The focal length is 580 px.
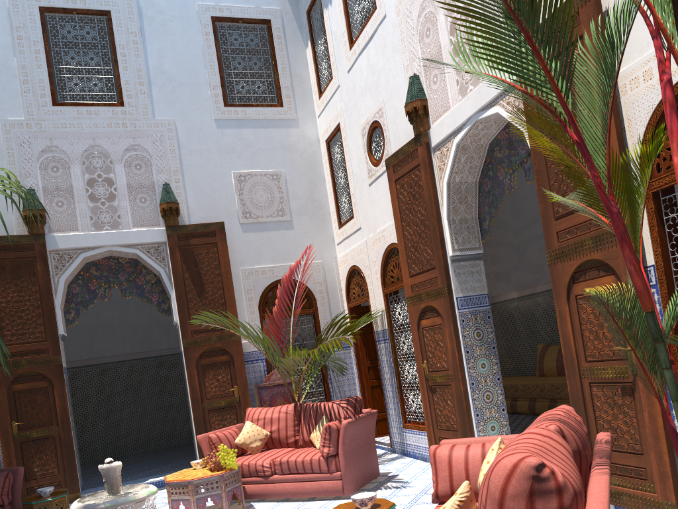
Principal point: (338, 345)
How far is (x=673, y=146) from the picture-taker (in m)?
1.74

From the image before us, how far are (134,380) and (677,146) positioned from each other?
7.63m

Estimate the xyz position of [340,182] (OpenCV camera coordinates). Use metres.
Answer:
(0.02, -1.71, 6.05)

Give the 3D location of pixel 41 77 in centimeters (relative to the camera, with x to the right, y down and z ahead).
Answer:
(-282, -254, 550)

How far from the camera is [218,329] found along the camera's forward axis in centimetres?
578

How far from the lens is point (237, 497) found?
4.45 meters

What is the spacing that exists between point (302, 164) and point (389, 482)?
11.9 feet

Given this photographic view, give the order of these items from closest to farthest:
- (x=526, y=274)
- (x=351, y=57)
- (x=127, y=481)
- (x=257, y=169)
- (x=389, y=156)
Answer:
(x=389, y=156) < (x=351, y=57) < (x=127, y=481) < (x=257, y=169) < (x=526, y=274)

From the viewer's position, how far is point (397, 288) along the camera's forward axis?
5.08 meters

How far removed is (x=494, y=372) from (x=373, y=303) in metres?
1.68

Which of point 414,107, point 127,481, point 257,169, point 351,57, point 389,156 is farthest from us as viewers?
point 257,169

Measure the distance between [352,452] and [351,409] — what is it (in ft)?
1.44

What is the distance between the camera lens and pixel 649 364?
1826mm

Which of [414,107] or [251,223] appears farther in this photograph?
[251,223]

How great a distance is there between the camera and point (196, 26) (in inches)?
238

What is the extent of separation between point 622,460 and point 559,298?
88 centimetres

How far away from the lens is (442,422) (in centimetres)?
447

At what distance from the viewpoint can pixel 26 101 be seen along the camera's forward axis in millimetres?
5449

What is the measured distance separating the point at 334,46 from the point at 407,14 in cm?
155

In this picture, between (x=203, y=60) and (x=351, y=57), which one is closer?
(x=351, y=57)

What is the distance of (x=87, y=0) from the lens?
5.69m

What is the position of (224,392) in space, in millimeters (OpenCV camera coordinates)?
(-1138, 462, 5777)

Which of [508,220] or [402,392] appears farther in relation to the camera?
[508,220]
